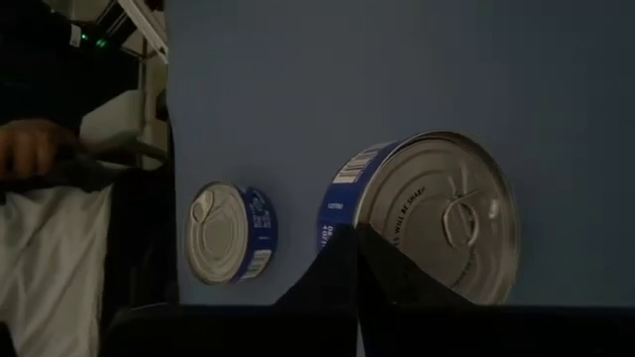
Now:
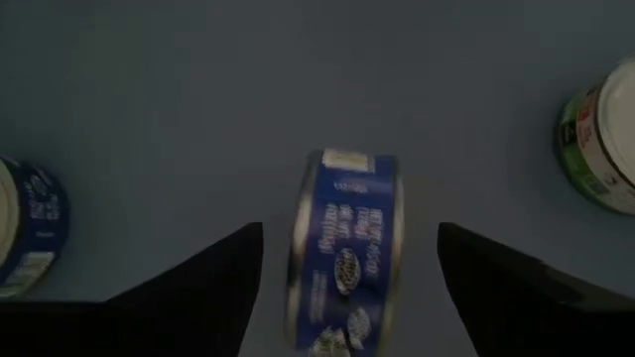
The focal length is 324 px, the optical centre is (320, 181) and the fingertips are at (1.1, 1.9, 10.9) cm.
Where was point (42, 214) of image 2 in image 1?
[260, 224]
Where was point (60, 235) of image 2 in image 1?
[272, 237]
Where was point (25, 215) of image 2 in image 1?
[251, 226]
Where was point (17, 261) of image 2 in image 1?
[251, 256]
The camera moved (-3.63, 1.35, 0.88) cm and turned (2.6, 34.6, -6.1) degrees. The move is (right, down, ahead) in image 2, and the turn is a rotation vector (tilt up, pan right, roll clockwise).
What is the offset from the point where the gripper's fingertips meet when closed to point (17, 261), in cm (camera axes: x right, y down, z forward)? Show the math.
Match in image 1: (251, 256)
Lens distortion: small
With the camera's turn undone = (251, 256) rotated by (-2.6, -34.6, 6.1) degrees = (-41, 284)
Disparity in x = -41 - 17 = -58 px
Pixels from centre = -41 - 320 = -361 px
Depth = (focal length · move right - pixels from centre · move ahead) / disparity = (324 · (-3.63) - (-361) · 0.88) / (-58) = (-1176.12 - (-317.68)) / (-58) = -858.44 / (-58) = 14.8 cm
Right of the camera ≈ -14.0 cm
Down from the camera ≈ 3.7 cm
Offset = (right, down, depth) - fingertips = (-14.0, 3.7, 14.8) - (1.1, 1.9, 10.9) = (-15.1, 1.8, 3.9) cm
If I closed now, would that point be between the fingertips? no
